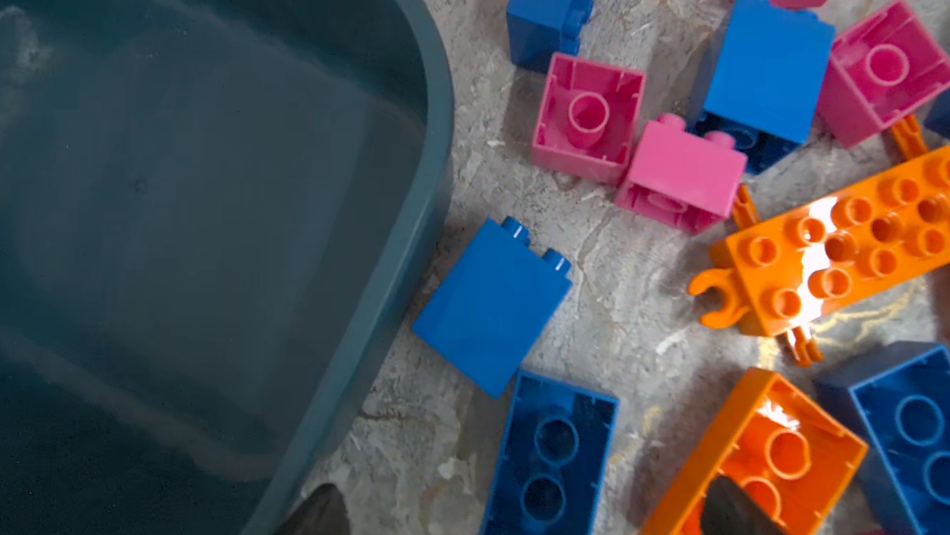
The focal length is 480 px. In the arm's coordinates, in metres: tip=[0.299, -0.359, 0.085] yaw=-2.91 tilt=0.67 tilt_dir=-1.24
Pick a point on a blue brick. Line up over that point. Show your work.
Blue brick: pixel (559, 435)
Spot straight below the gripper: (530, 447)
Error right in the picture: about 0.008 m
Error up in the picture: about 0.003 m
Picture right, in the arm's axes = (cos(yaw), sin(yaw)) = (cos(-2.91), sin(-2.91)) = (-0.973, -0.230)
Picture up, in the arm's axes = (-sin(yaw), cos(yaw)) = (0.230, -0.973)
Move = error right * picture right + error up * picture up = 0.008 * (-0.973, -0.230) + 0.003 * (0.230, -0.973) = (-0.007, -0.005) m
Target = tip + move = (0.299, -0.359) + (-0.007, -0.005) = (0.292, -0.364) m
Length of the move = sqrt((-0.007)^2 + (-0.005)^2) = 0.009 m
Already lined up (within 0.02 m)? 0.009 < 0.02, so yes
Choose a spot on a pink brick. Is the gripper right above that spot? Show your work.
Pink brick: pixel (682, 177)
Spot straight below the gripper: (530, 447)
Error right in the picture: about 0.046 m
Error up in the picture: about 0.074 m
Picture right, in the arm's axes = (cos(yaw), sin(yaw)) = (cos(-2.91), sin(-2.91)) = (-0.973, -0.230)
Picture up, in the arm's axes = (-sin(yaw), cos(yaw)) = (0.230, -0.973)
Move = error right * picture right + error up * picture up = 0.046 * (-0.973, -0.230) + 0.074 * (0.230, -0.973) = (-0.028, -0.083) m
Target = tip + move = (0.299, -0.359) + (-0.028, -0.083) = (0.271, -0.442) m
Length of the move = sqrt((-0.028)^2 + (-0.083)^2) = 0.088 m
Lined up (within 0.02 m)? 0.088 >= 0.02, so no
